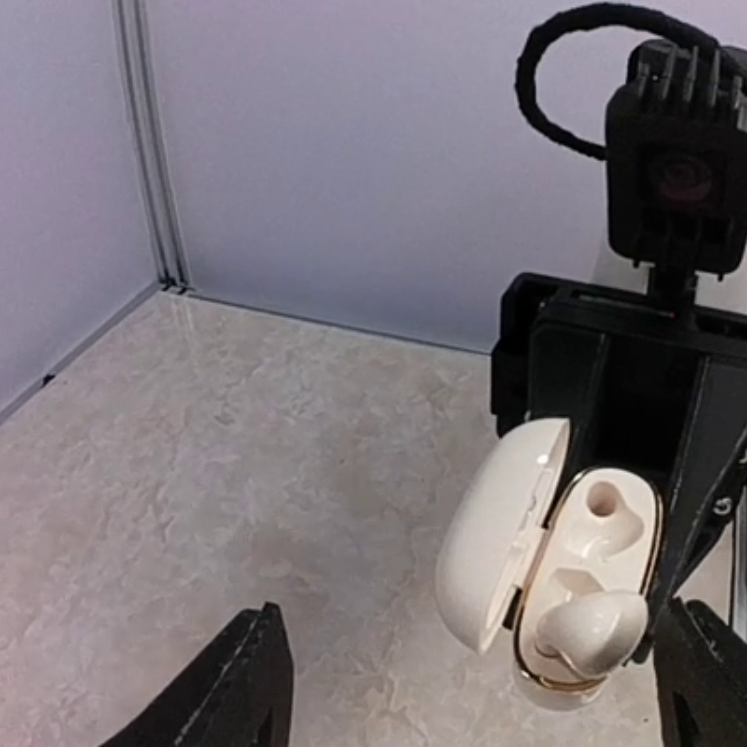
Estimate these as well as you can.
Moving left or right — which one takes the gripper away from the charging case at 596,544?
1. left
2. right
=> 1. left
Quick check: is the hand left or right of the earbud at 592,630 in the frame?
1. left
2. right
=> 1. left
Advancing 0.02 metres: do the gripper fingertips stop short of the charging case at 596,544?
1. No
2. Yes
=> 2. Yes
